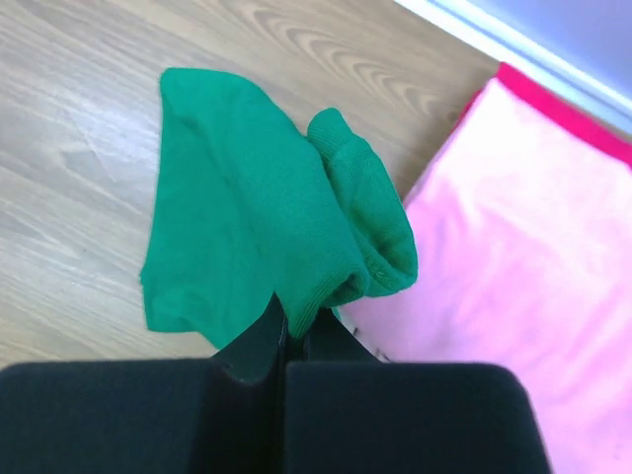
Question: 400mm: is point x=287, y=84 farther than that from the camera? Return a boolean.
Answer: False

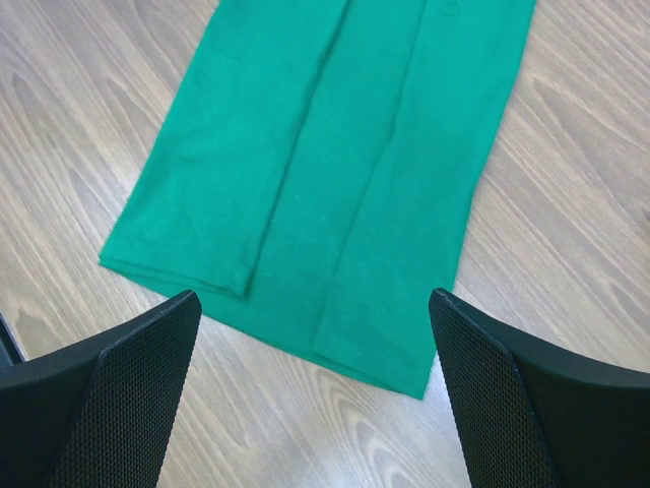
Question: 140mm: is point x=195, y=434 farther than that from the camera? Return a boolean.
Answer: True

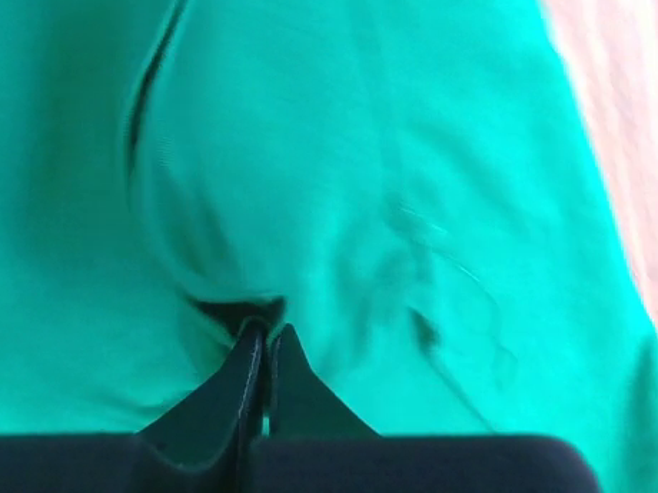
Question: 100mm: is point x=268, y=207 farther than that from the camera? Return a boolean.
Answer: True

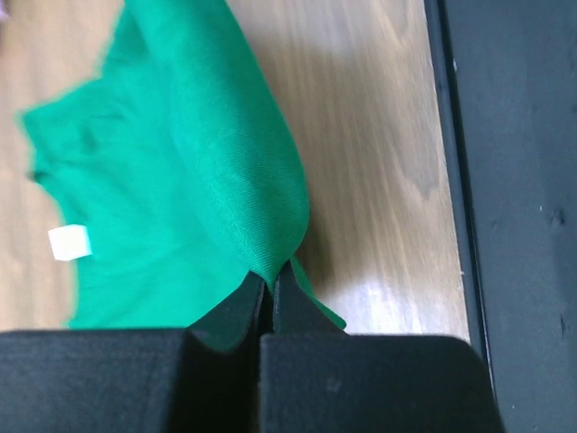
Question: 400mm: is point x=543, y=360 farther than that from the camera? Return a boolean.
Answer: False

